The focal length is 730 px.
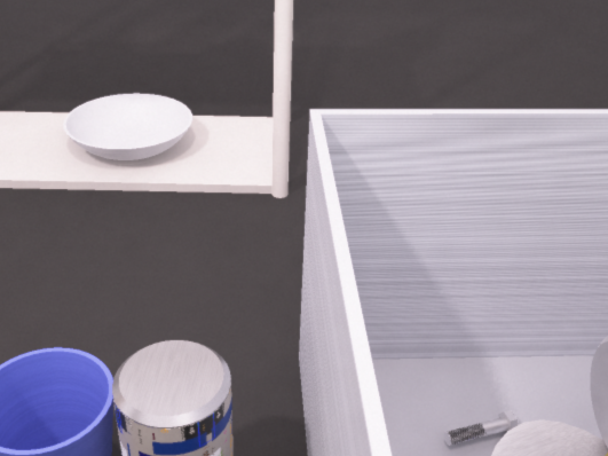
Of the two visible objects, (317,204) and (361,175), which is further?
(361,175)

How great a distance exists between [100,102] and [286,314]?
0.41 meters

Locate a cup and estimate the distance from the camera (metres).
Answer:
(44,417), 0.472 metres

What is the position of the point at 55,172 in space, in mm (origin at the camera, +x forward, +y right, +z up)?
(805, -278, 62)

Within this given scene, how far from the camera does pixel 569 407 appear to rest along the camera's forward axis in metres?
0.56

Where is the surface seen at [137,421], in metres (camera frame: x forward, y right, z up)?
(0.382, -0.088, -0.102)

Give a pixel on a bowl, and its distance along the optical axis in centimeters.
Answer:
(128,125), 89.4 centimeters

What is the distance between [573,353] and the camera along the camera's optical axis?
60.2cm

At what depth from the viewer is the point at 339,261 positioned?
335mm

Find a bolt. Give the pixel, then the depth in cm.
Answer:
(482,429), 52.1 cm

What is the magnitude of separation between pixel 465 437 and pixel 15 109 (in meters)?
0.73

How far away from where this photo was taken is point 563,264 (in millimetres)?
549

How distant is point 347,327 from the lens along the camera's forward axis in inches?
11.93

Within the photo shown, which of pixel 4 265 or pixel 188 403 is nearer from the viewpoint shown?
pixel 188 403

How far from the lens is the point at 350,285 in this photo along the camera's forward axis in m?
0.32

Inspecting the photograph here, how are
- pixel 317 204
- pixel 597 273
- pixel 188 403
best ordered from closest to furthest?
pixel 188 403 < pixel 317 204 < pixel 597 273

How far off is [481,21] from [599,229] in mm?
885

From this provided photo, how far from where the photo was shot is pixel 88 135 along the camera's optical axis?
85.8 centimetres

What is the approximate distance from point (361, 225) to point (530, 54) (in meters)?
0.80

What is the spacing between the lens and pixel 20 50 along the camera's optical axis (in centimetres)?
113.5
